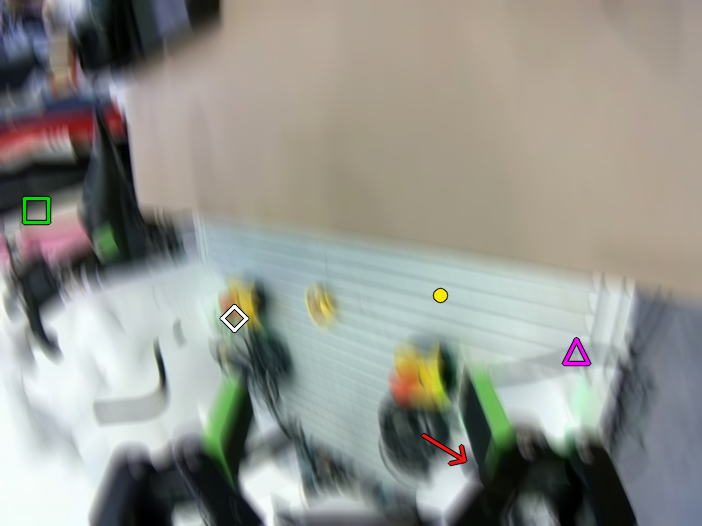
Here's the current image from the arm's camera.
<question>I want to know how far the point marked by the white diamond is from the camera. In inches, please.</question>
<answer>38.6 inches.</answer>
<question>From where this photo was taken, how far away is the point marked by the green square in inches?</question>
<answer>55.0 inches.</answer>
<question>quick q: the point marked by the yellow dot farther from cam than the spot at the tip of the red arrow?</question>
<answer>Yes.</answer>
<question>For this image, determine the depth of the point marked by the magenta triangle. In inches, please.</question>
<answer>18.9 inches.</answer>
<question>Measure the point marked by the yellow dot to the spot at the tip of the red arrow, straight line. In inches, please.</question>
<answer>10.9 inches.</answer>
